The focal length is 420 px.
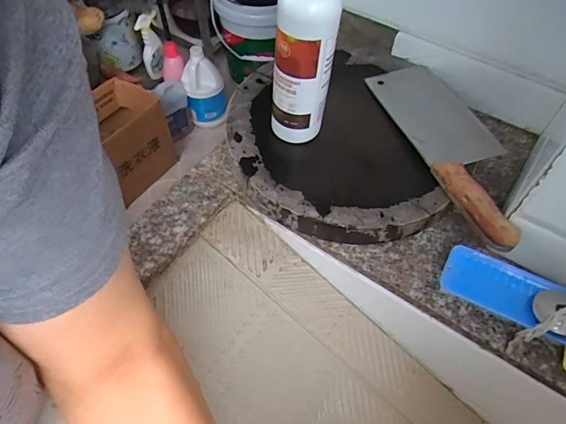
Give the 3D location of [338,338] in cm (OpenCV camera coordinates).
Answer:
(7.0, 16.0, 52.8)

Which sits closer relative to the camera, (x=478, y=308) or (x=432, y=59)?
(x=478, y=308)

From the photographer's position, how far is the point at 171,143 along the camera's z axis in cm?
149.4

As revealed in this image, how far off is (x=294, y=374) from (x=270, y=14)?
4.164 feet

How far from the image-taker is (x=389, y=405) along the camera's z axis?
524mm

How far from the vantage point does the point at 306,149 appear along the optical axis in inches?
21.49

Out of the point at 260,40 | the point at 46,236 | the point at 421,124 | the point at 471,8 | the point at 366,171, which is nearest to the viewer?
the point at 46,236

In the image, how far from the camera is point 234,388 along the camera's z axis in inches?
18.15

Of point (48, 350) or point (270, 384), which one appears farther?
point (270, 384)

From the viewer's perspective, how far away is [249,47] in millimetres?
1576

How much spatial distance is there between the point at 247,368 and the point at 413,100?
0.426 metres

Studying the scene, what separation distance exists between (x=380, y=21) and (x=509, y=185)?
31.1 centimetres

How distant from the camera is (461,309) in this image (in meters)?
0.442

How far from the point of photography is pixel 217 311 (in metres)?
0.487

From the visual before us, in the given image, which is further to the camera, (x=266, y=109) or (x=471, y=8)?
(x=471, y=8)

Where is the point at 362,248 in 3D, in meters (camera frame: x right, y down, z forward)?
(0.092, 0.042, 0.481)

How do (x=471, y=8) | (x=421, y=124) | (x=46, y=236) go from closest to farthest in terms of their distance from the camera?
(x=46, y=236), (x=421, y=124), (x=471, y=8)

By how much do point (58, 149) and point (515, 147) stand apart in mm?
608

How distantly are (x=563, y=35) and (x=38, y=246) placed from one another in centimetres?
106.9

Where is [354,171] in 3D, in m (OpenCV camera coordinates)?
(0.091, -0.052, 0.531)

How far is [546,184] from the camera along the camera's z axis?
38.9cm

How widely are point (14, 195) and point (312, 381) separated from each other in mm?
427

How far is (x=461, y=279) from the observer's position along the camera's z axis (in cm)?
43.3
